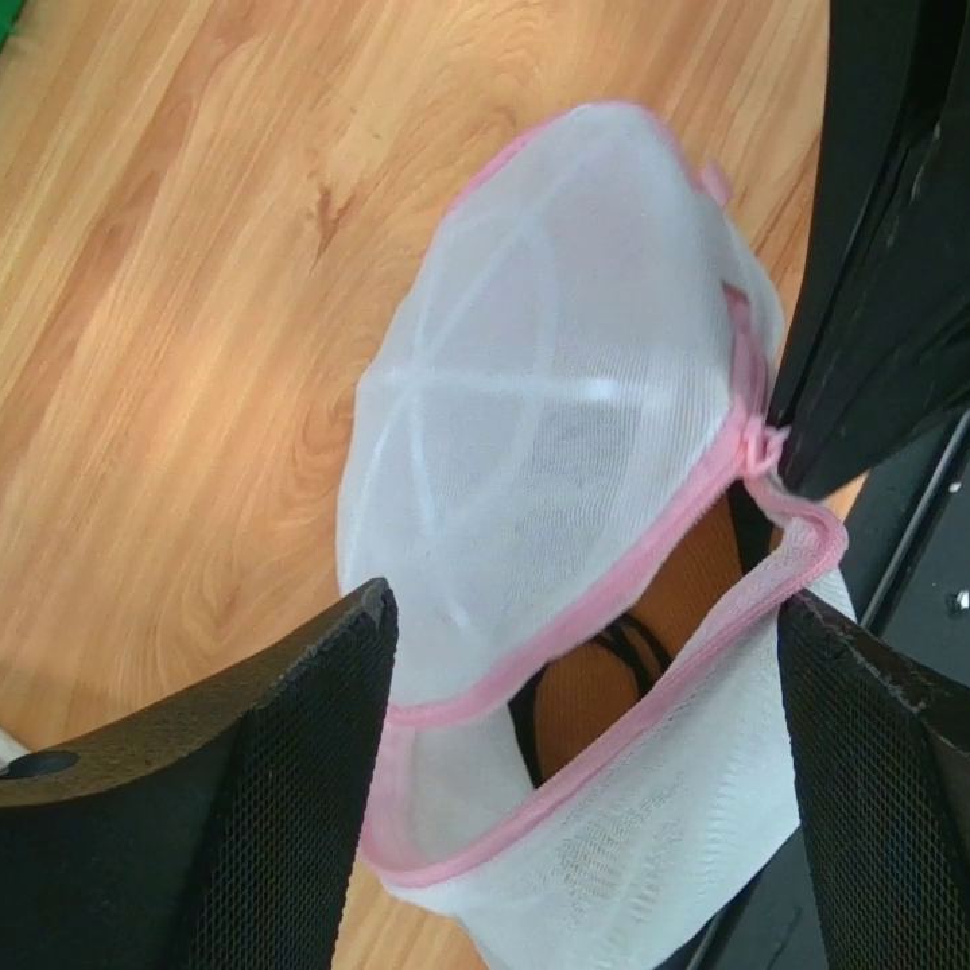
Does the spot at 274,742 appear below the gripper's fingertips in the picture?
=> Yes.
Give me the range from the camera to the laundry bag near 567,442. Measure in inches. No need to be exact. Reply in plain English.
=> Around 7 inches.
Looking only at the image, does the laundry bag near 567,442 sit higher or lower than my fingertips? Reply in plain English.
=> In the image, the laundry bag near 567,442 appears higher than the fingertips.
